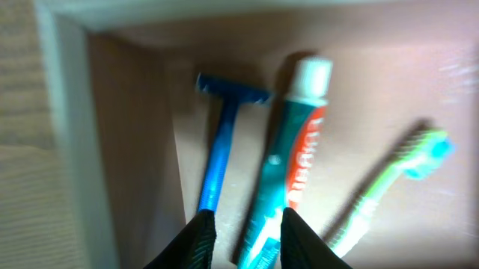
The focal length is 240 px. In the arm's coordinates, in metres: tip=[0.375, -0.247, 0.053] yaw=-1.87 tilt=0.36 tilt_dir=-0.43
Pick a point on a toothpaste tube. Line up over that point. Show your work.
Toothpaste tube: pixel (288, 161)
Spot straight below the gripper: (236, 179)
Error right in the image ≈ 0.029 m
Error up in the image ≈ 0.015 m
Image right, in the arm's axes = (cos(yaw), sin(yaw)) = (cos(-1.87), sin(-1.87)) = (-0.295, -0.956)
Image up, in the arm's axes = (-sin(yaw), cos(yaw)) = (0.956, -0.295)
Move = error right × image right + error up × image up = 0.029 × (-0.295, -0.956) + 0.015 × (0.956, -0.295) = (0.006, -0.032) m
New position = tip + move = (0.375, -0.247) + (0.006, -0.032) = (0.381, -0.279) m
Length of the move = √(0.006² + (-0.032)²) = 0.033 m
Already lined up (within 0.02 m)? 0.033 ≥ 0.02, so no
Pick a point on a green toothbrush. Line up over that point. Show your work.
Green toothbrush: pixel (420, 154)
Spot straight below the gripper: (236, 179)
Error right in the image ≈ 0.112 m
Error up in the image ≈ 0.017 m
Image right, in the arm's axes = (cos(yaw), sin(yaw)) = (cos(-1.87), sin(-1.87)) = (-0.295, -0.956)
Image up, in the arm's axes = (-sin(yaw), cos(yaw)) = (0.956, -0.295)
Move = error right × image right + error up × image up = 0.112 × (-0.295, -0.956) + 0.017 × (0.956, -0.295) = (-0.017, -0.112) m
New position = tip + move = (0.375, -0.247) + (-0.017, -0.112) = (0.358, -0.359) m
Length of the move = √((-0.017)² + (-0.112)²) = 0.113 m
Already lined up (within 0.02 m)? 0.113 ≥ 0.02, so no
